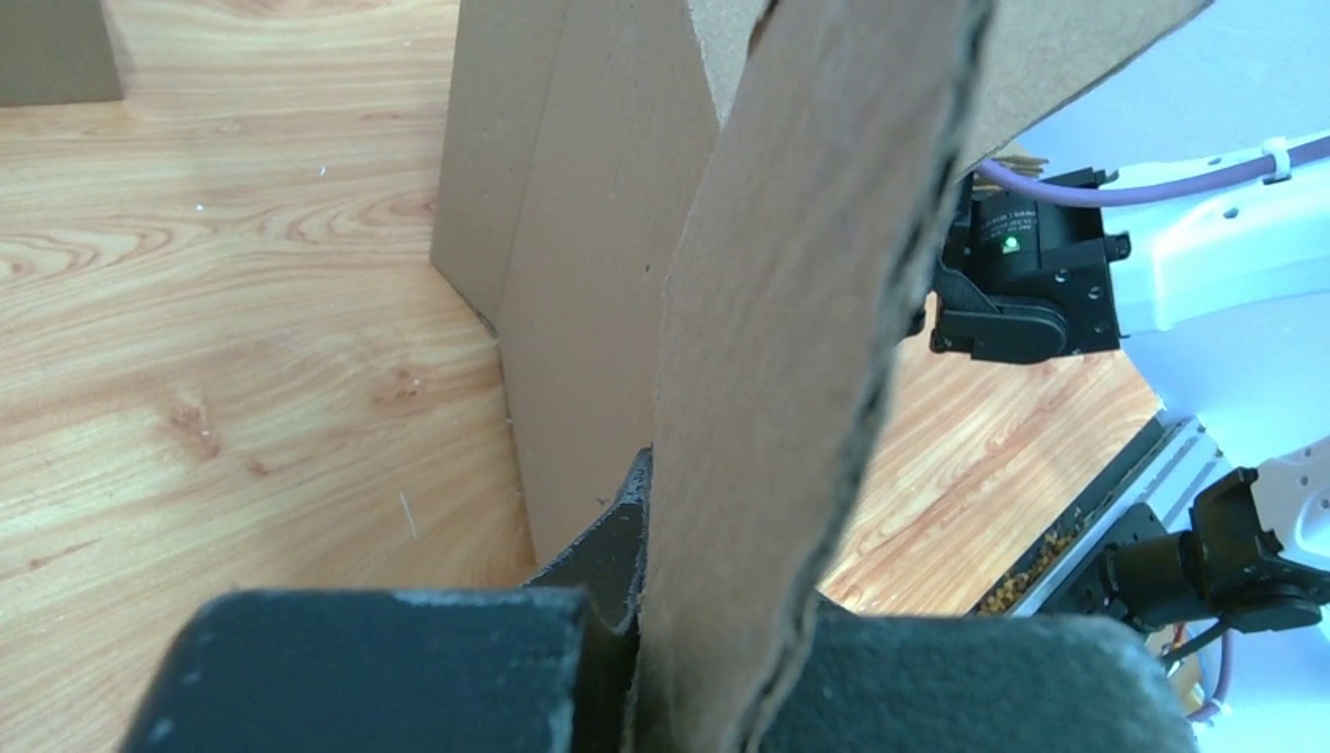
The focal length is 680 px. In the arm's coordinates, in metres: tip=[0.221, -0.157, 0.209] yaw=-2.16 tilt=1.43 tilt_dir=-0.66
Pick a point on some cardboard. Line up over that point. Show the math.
Cardboard: pixel (57, 58)
Spot straight below the gripper: (477, 618)
Error right in the picture ≈ -0.228 m
Error up in the picture ≈ 0.216 m
Picture right, in the arm's axes = (cos(yaw), sin(yaw)) = (cos(-2.16), sin(-2.16)) = (-0.556, -0.831)
Picture up, in the arm's axes = (-sin(yaw), cos(yaw)) = (0.831, -0.556)
Move = error right × picture right + error up × picture up = -0.228 × (-0.556, -0.831) + 0.216 × (0.831, -0.556) = (0.306, 0.069) m
Target = tip + move = (0.221, -0.157) + (0.306, 0.069) = (0.527, -0.088) m
Length of the move = √(0.306² + 0.069²) = 0.314 m
Lined up already (within 0.02 m)? 0.314 ≥ 0.02, so no
